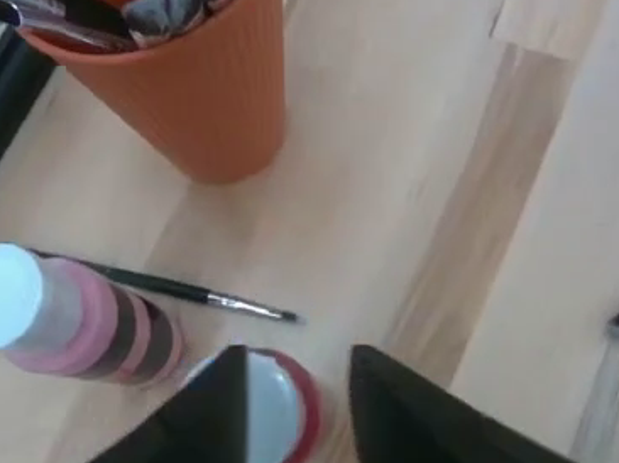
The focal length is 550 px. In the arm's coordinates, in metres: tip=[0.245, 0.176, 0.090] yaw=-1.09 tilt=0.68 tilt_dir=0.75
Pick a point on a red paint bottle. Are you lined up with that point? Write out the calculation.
Red paint bottle: at (278, 418)
Spot straight below the gripper: (345, 399)
Offset right in the image ≈ -0.006 m
Offset up in the image ≈ -0.010 m
Image right, in the arm's axes = (cos(yaw), sin(yaw)) = (cos(-1.09), sin(-1.09)) = (0.462, -0.887)
Image up, in the arm's axes = (-sin(yaw), cos(yaw)) = (0.887, 0.462)
Move = offset right · image right + offset up · image up = -0.006 · (0.462, -0.887) + (-0.010) · (0.887, 0.462) = (-0.012, 0.001) m
Goal = tip + move = (0.245, 0.176) + (-0.012, 0.001) = (0.233, 0.177) m
Distance to move = √((-0.012)² + 0.001²) = 0.012 m
Lined up (within 0.02 m)? 0.012 < 0.02, so yes
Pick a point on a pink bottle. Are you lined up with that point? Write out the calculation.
Pink bottle: at (61, 311)
Spot straight below the gripper: (345, 399)
Offset right in the image ≈ -0.062 m
Offset up in the image ≈ 0.017 m
Image right, in the arm's axes = (cos(yaw), sin(yaw)) = (cos(-1.09), sin(-1.09)) = (0.462, -0.887)
Image up, in the arm's axes = (-sin(yaw), cos(yaw)) = (0.887, 0.462)
Move = offset right · image right + offset up · image up = -0.062 · (0.462, -0.887) + 0.017 · (0.887, 0.462) = (-0.014, 0.063) m
Goal = tip + move = (0.245, 0.176) + (-0.014, 0.063) = (0.231, 0.239) m
Distance to move = √((-0.014)² + 0.063²) = 0.065 m
Lined up (within 0.02 m)? 0.065 ≥ 0.02, so no
